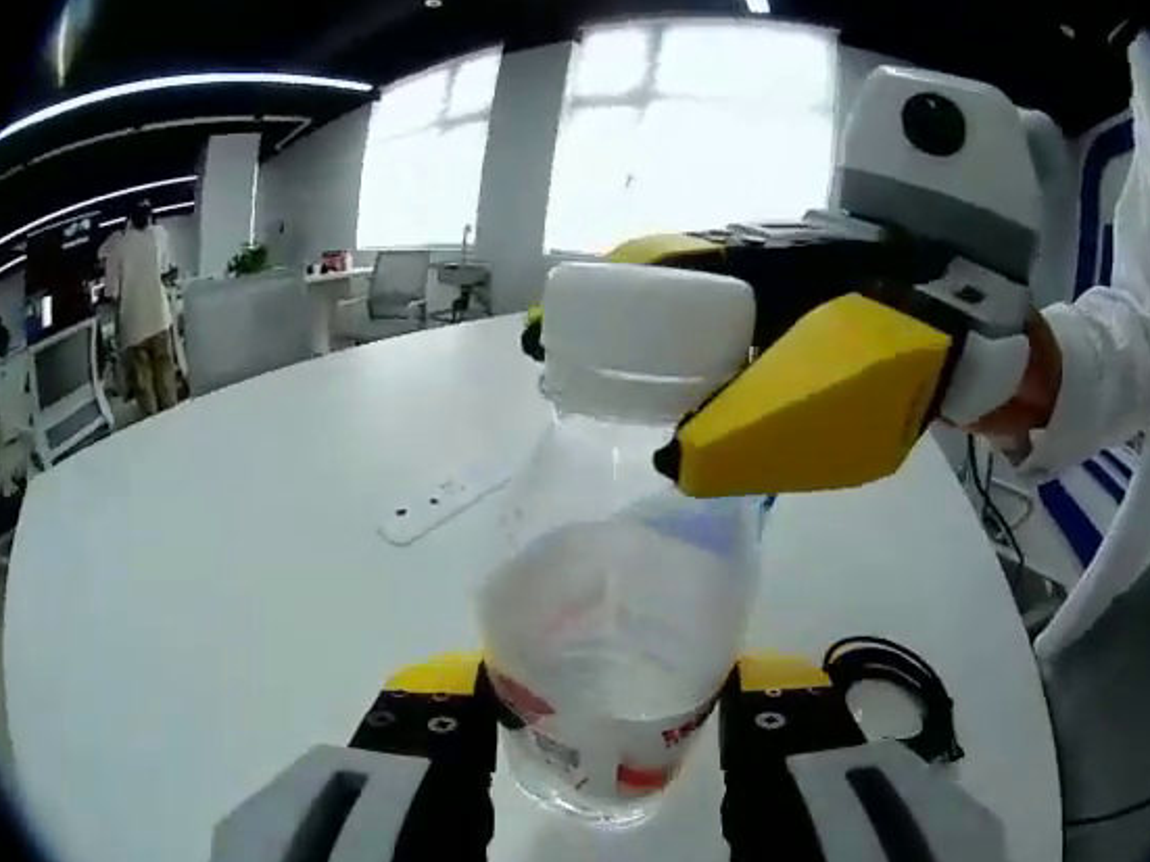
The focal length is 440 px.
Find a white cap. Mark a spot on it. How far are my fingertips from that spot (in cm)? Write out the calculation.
Where the fingertips would meet: pixel (600, 629), depth ≈ 12.4 cm
White cap: pixel (643, 339), depth ≈ 5.7 cm
Forward = object depth - fingertip depth = 5.7 - 12.4 = -6.7 cm
Right of the fingertips ≈ 0.7 cm
Down from the fingertips ≈ -6.7 cm
Total distance = √(forward² + right² + down²) = √((-6.7)² + 0.7² + (-6.7)²) = 9.5 cm
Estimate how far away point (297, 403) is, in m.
0.530
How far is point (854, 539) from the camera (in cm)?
40.0
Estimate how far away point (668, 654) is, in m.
0.075
